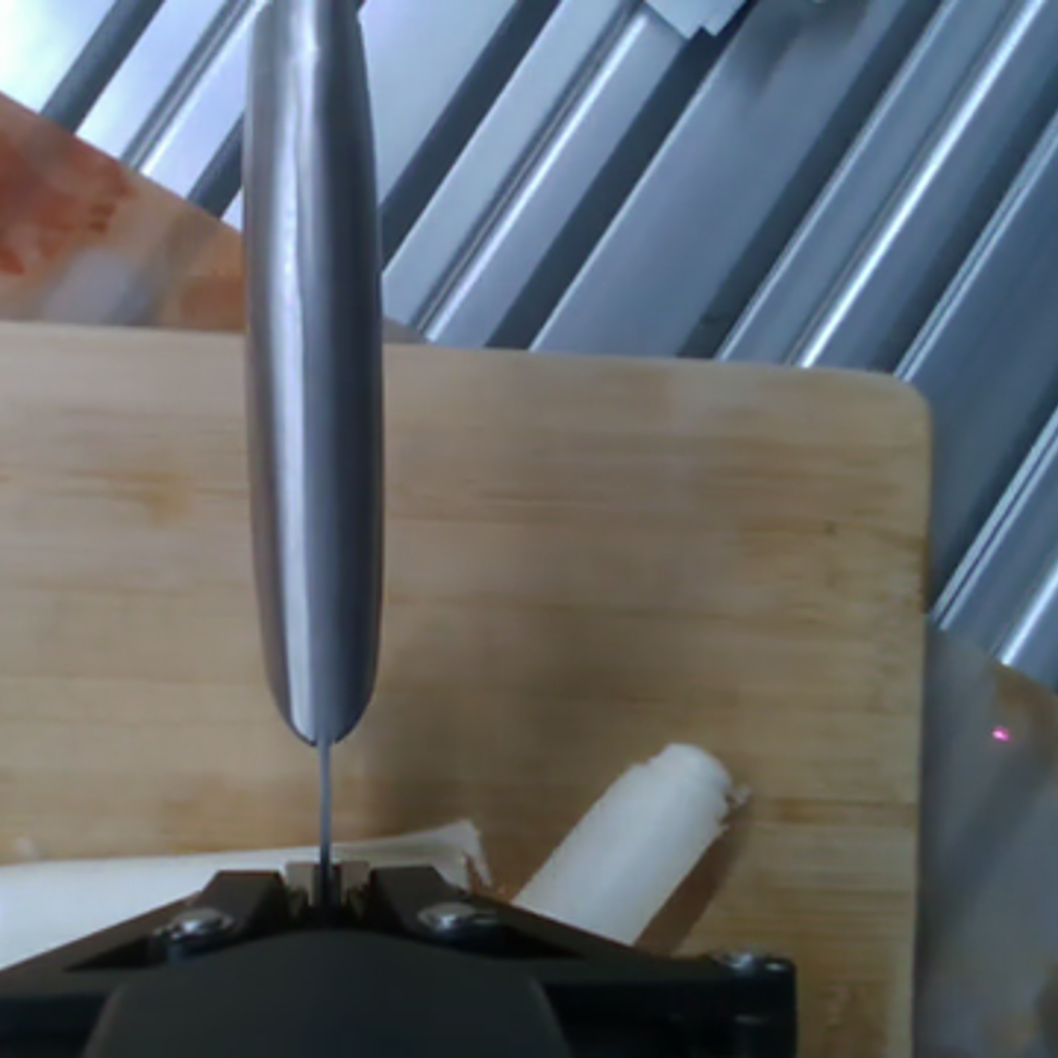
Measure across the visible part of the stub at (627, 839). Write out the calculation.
True size ≈ 2.6 cm
Endpoints: (592, 809), (686, 890)
Apparent size = sqrt((686 - 592)^2 + (890 - 809)^2) = 124 px
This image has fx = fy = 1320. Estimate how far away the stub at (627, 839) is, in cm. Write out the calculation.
Distance = focal length * true size / apparent size = 1320 * 2.6 / 124 = 27.7 cm
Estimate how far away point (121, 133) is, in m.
0.318
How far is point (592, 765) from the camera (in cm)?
29.8
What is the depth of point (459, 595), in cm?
29.8
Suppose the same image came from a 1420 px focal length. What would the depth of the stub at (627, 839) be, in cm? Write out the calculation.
Distance = focal length * true size / apparent size = 1420 * 2.6 / 124 = 29.8 cm
